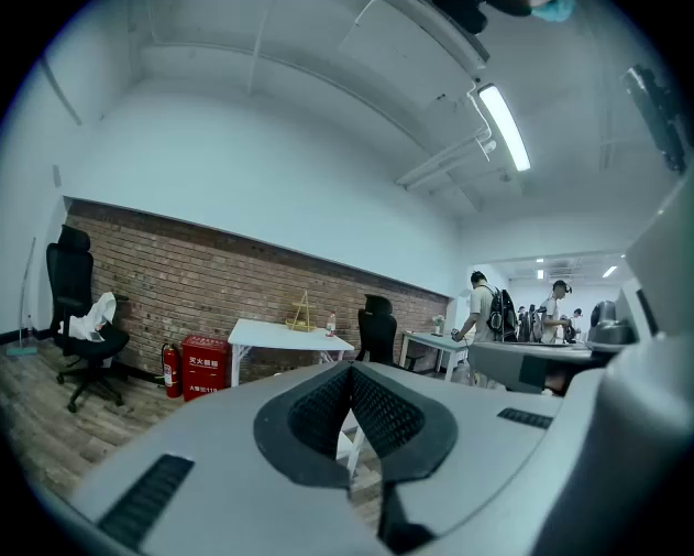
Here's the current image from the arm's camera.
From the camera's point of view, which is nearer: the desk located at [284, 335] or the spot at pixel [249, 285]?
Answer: The desk located at [284, 335]
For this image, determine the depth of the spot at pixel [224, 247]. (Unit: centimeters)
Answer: 120.9 centimeters
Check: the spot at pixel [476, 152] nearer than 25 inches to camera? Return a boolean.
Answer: False
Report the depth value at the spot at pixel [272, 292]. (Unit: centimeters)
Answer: 140.1 centimeters
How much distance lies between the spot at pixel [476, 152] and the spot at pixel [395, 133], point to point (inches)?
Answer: 37.9 inches
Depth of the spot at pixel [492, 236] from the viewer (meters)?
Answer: 2.362 meters
